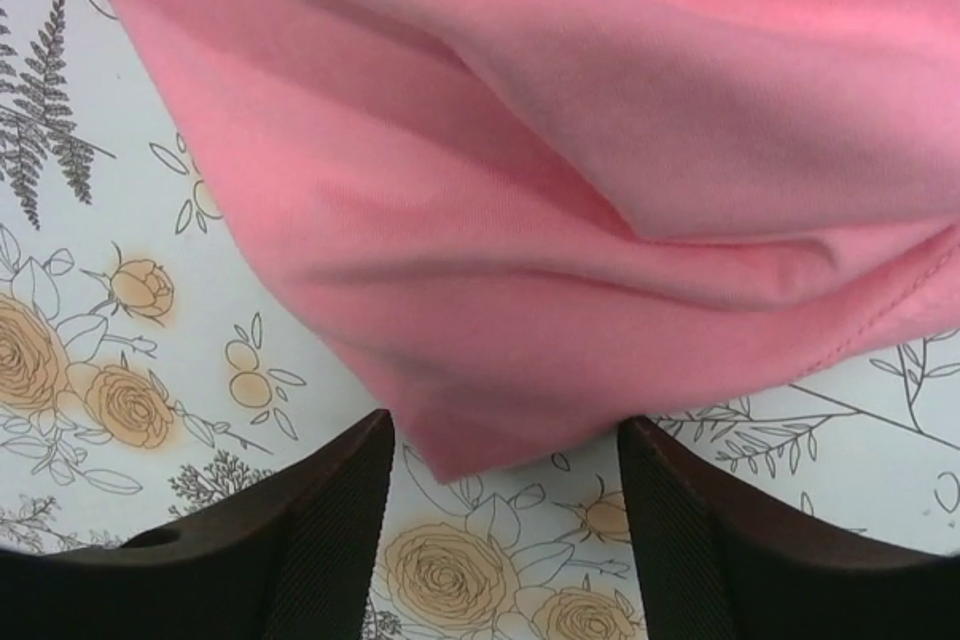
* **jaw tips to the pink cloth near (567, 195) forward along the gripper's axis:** 2.4 cm.
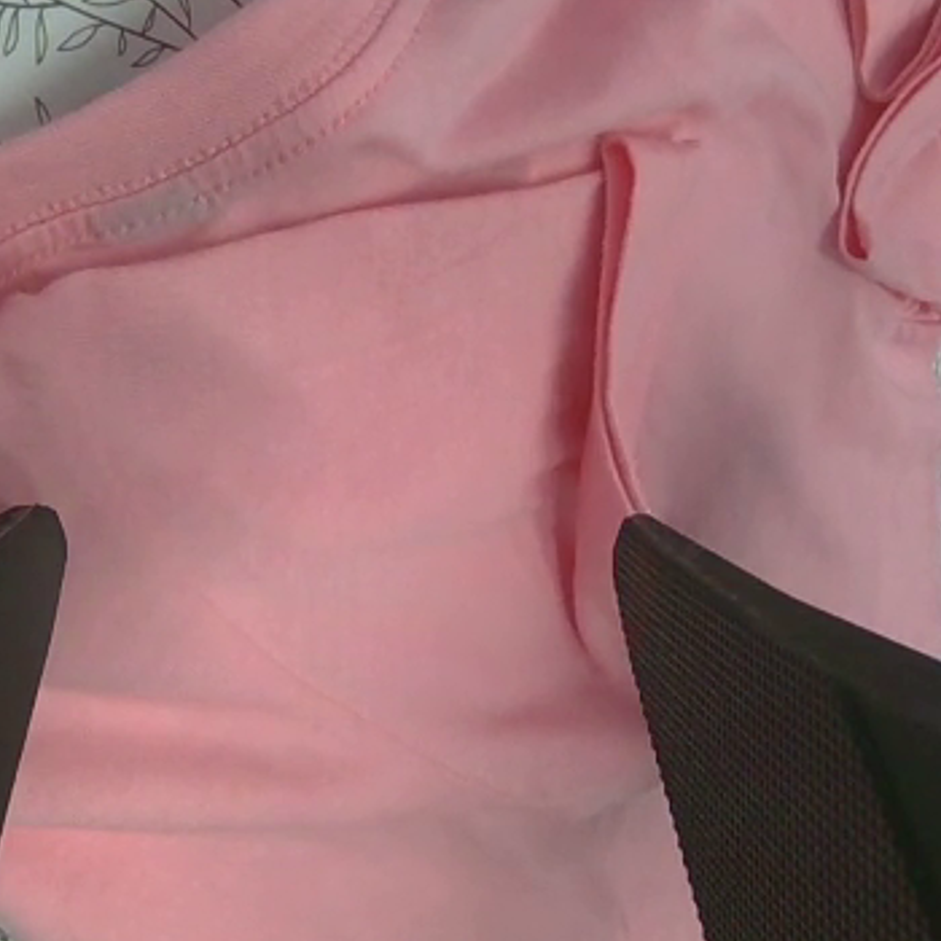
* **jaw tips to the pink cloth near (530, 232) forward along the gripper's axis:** 7.7 cm.
